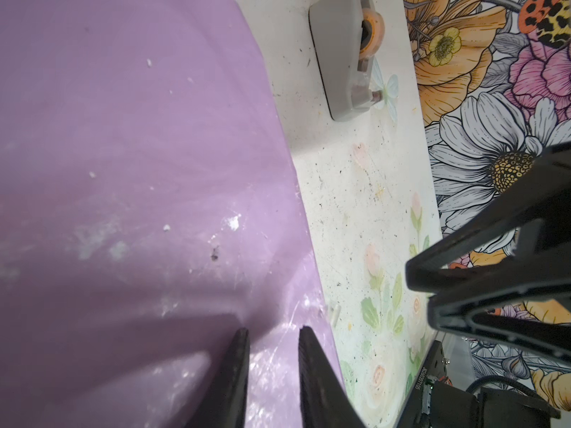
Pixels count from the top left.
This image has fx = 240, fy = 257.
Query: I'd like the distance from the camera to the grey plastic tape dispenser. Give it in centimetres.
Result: 24.9 cm
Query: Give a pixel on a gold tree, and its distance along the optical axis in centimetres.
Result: The camera can't see the gold tree from here.
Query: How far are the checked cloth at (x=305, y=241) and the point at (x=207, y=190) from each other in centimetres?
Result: There isn't a checked cloth in this view.
